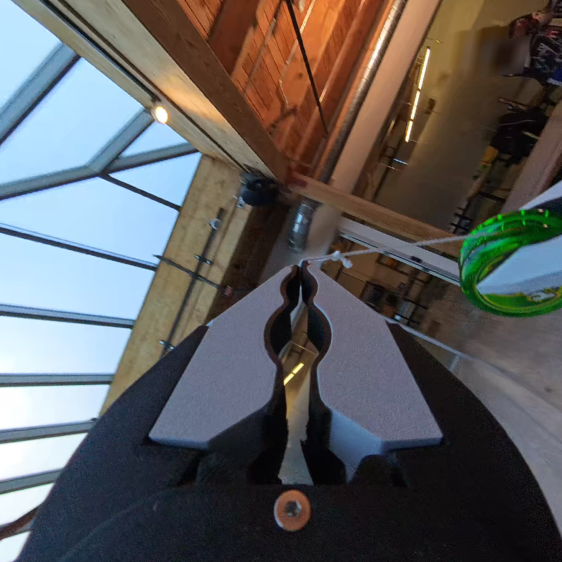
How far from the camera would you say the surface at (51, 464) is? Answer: 4.4 m
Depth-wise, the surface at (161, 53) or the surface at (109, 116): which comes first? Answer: the surface at (161, 53)
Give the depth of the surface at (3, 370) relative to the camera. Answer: 3.7 m
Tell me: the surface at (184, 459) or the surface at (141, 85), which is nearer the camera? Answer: the surface at (184, 459)
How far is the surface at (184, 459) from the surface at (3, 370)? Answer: 4.8 m
